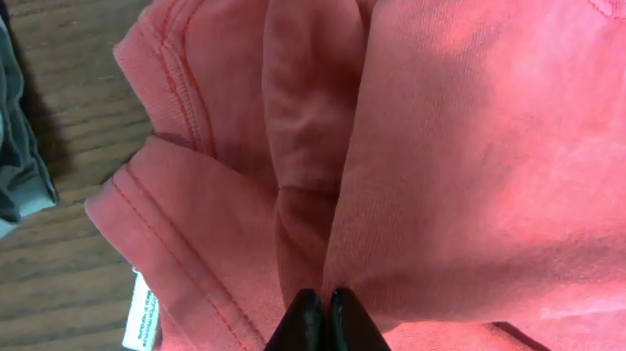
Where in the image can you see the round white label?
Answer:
I can't see the round white label here.
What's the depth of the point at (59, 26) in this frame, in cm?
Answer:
Looking through the camera, the point at (59, 26) is about 15.3 cm away.
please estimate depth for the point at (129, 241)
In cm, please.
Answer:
The point at (129, 241) sits 13.4 cm from the camera.
